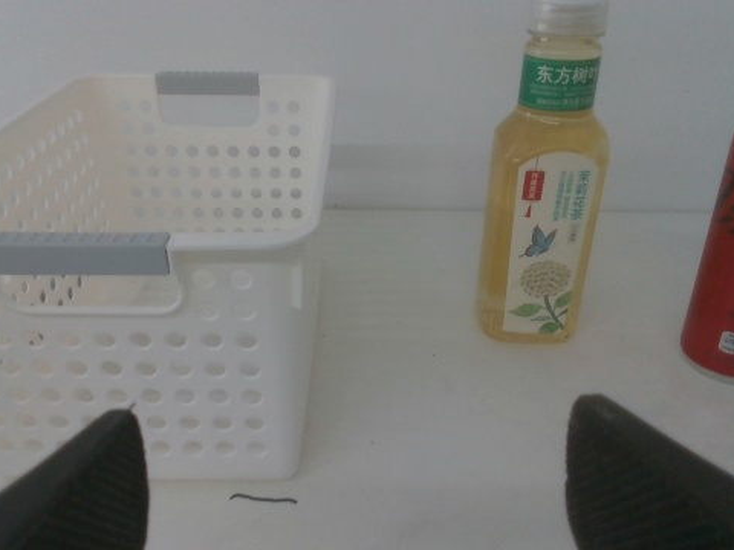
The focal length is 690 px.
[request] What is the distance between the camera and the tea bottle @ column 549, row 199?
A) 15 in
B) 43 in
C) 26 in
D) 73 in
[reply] A
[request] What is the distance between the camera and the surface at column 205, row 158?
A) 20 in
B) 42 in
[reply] A
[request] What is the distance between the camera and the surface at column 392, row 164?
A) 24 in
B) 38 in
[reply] A
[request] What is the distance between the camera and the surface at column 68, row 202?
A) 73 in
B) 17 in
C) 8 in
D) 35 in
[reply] B
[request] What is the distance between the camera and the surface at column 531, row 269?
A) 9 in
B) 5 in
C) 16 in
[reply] C
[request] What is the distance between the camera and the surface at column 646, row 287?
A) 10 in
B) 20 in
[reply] B
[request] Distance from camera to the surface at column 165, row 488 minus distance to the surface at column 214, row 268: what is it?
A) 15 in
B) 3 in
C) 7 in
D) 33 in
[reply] B
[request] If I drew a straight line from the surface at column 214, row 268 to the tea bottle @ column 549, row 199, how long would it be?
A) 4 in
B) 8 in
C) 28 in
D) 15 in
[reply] B
